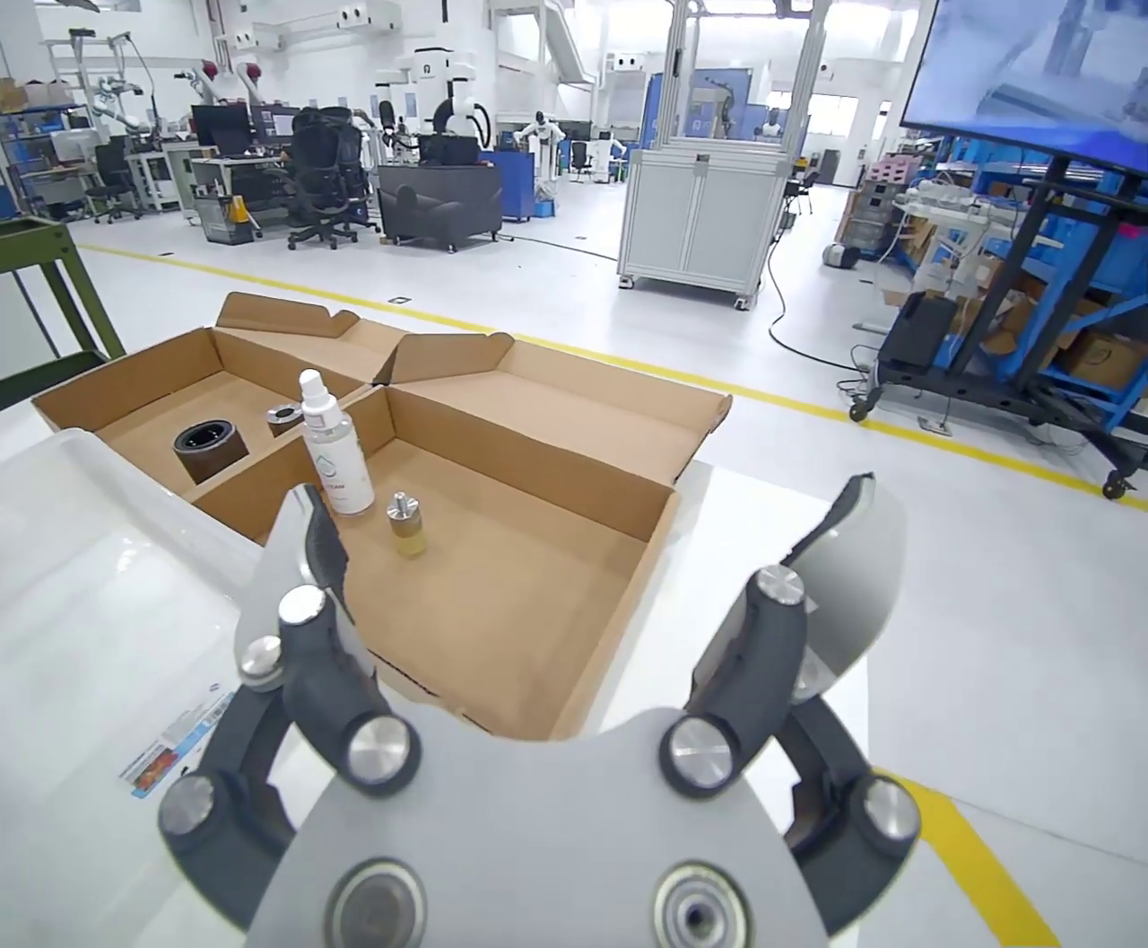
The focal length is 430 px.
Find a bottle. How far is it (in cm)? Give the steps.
Pixel: (329, 450)
Endpoints: (309, 451), (356, 432)
Span in pixels = sqrt((356 - 309)^2 + (451 - 432)^2) = 51 px
Physical span ≈ 4.0 cm
Distance from the camera = focal length * physical span / span in pixels = 430 * 4.0 / 51 = 33.7 cm
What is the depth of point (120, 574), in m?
0.34
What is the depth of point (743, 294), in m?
2.77
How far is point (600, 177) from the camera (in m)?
6.28
